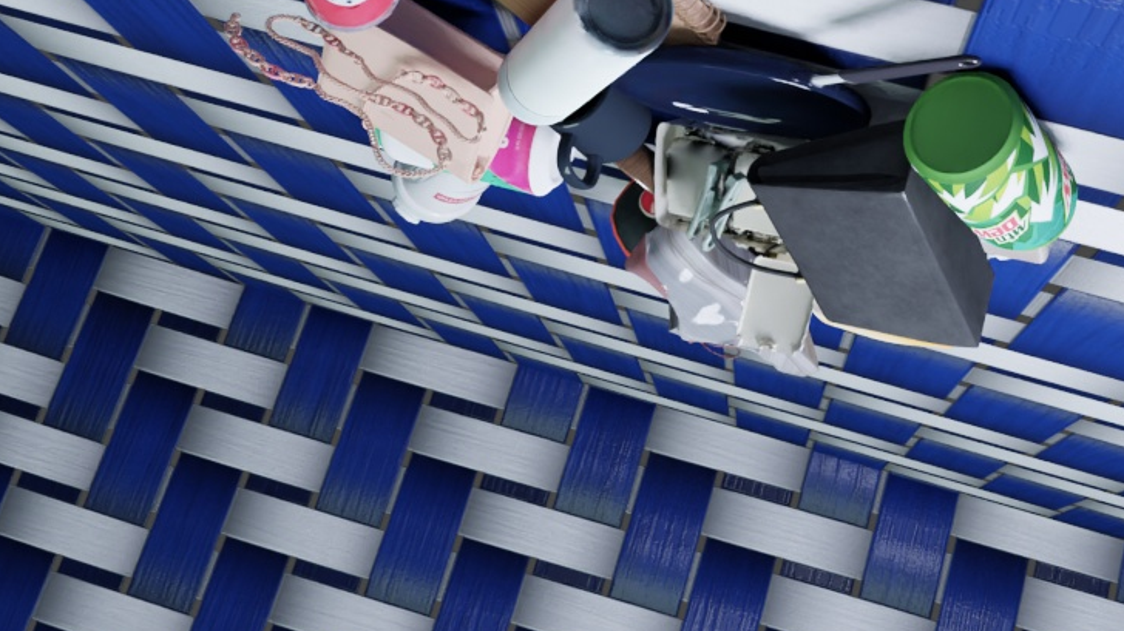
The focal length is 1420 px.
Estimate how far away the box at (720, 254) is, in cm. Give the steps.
Edge pixels: (672, 124), (766, 364)
Actual size ≈ 22.2 cm
Size in pixels = √((766 - 672)² + (364 - 124)²) = 258 px
Distance = focal length × actual size / size in pixels = 1420 × 22.2 / 258 = 122.2 cm
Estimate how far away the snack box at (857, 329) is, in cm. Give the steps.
Edge pixels: (755, 259), (950, 350)
Actual size ≈ 21.3 cm
Size in pixels = √((950 - 755)² + (350 - 259)²) = 215 px
Distance = focal length × actual size / size in pixels = 1420 × 21.3 / 215 = 140.7 cm
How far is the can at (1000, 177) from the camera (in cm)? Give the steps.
Edge pixels: (926, 87), (1060, 236)
Actual size ≈ 13.9 cm
Size in pixels = √((1060 - 926)² + (236 - 87)²) = 200 px
Distance = focal length × actual size / size in pixels = 1420 × 13.9 / 200 = 98.7 cm
